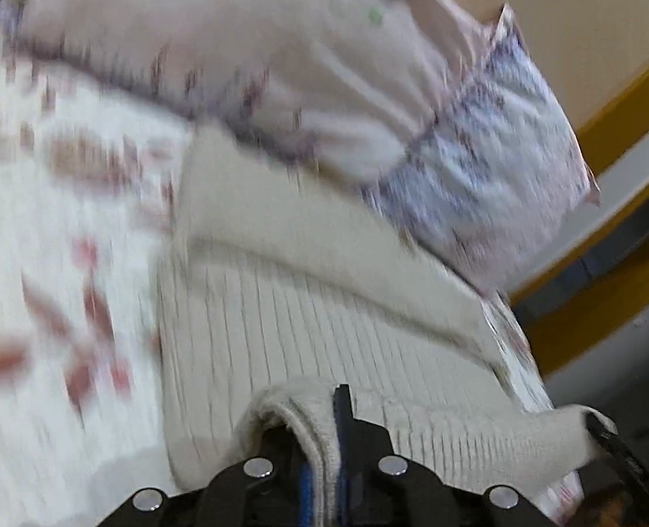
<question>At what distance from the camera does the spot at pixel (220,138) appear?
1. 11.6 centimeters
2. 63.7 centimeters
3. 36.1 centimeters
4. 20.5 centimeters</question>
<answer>3. 36.1 centimeters</answer>
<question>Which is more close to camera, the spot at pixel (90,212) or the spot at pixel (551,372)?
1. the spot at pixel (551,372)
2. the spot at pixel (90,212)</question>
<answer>2. the spot at pixel (90,212)</answer>
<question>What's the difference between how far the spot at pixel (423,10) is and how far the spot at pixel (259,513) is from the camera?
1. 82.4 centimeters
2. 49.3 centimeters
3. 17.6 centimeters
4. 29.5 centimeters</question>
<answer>4. 29.5 centimeters</answer>
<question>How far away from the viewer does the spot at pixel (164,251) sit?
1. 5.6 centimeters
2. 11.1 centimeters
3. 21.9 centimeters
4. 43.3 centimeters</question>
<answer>3. 21.9 centimeters</answer>
